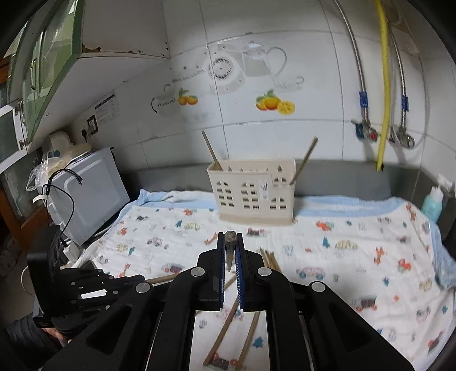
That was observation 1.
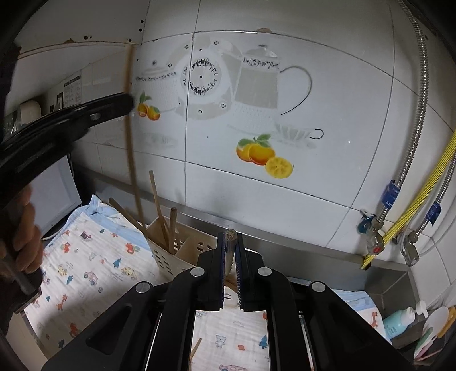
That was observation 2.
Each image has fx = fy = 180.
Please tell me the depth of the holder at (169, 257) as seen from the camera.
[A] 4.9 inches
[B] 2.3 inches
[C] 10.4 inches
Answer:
[C] 10.4 inches
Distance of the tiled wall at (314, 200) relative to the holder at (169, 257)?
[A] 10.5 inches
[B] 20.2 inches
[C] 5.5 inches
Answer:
[A] 10.5 inches
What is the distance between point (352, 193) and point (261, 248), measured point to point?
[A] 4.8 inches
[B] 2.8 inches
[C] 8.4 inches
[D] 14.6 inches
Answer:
[C] 8.4 inches
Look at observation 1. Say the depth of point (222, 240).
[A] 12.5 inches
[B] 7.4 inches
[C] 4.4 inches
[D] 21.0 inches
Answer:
[C] 4.4 inches
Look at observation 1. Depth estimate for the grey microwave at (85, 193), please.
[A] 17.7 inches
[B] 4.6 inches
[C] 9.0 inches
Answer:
[A] 17.7 inches
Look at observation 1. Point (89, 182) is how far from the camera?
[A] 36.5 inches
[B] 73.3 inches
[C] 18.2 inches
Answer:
[C] 18.2 inches
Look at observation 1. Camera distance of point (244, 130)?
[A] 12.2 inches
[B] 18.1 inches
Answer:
[B] 18.1 inches
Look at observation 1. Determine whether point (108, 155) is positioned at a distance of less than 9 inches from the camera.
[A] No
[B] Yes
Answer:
[A] No
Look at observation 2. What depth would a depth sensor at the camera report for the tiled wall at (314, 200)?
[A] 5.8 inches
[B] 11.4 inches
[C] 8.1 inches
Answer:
[B] 11.4 inches
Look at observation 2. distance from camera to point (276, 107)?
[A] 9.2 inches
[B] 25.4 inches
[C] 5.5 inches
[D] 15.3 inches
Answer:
[A] 9.2 inches
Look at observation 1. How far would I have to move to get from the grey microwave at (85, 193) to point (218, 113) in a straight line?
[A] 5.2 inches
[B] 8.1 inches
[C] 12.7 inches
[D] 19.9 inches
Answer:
[D] 19.9 inches
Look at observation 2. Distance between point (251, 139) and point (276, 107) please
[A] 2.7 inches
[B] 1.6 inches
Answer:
[A] 2.7 inches
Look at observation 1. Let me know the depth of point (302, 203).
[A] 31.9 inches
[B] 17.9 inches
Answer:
[B] 17.9 inches
